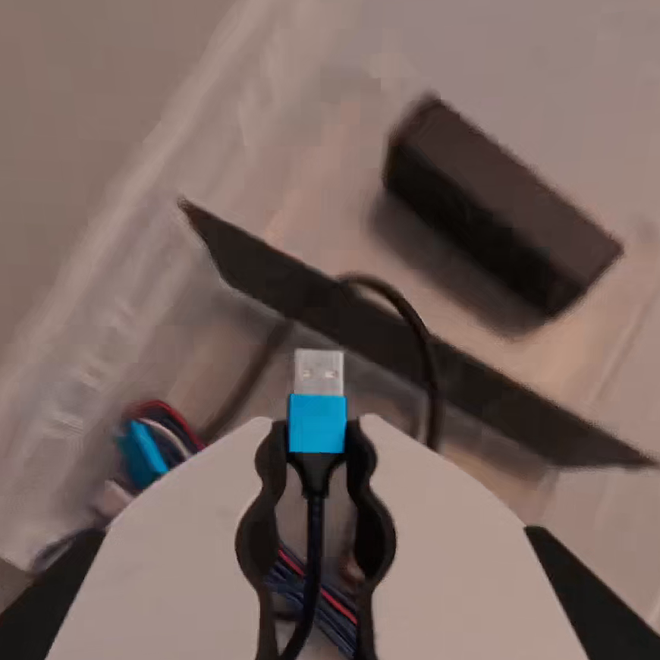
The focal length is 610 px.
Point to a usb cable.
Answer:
[315, 529]

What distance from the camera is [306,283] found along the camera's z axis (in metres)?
0.242

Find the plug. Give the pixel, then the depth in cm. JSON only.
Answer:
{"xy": [317, 403], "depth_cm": 13.7}

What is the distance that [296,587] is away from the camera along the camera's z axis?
0.779 feet

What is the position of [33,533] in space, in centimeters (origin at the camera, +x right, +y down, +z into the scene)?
(-11.9, 8.3, 23.1)

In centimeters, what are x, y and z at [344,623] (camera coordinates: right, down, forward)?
(0.6, 13.1, 24.7)

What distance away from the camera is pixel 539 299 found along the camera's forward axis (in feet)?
0.948

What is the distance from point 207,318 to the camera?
0.298 metres

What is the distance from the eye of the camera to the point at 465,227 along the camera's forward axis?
0.945 feet

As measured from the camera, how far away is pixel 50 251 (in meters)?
0.315

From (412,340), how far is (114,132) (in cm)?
19.7

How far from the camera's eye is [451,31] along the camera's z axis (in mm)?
301

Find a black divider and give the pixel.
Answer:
(507,404)

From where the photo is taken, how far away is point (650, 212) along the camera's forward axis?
31.6cm
